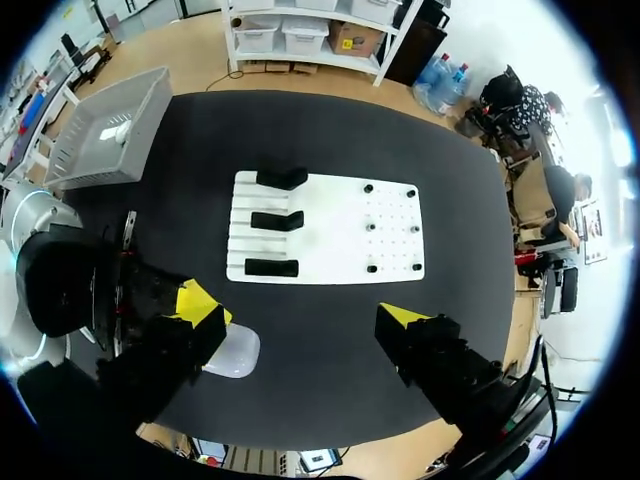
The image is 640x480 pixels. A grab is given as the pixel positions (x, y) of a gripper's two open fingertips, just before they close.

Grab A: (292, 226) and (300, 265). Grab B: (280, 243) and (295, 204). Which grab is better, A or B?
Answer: B

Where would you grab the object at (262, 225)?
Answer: [[276, 239], [277, 208]]

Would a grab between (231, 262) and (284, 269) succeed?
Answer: No

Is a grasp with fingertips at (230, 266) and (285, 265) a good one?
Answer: No

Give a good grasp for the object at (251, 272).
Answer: [[271, 283], [272, 251]]

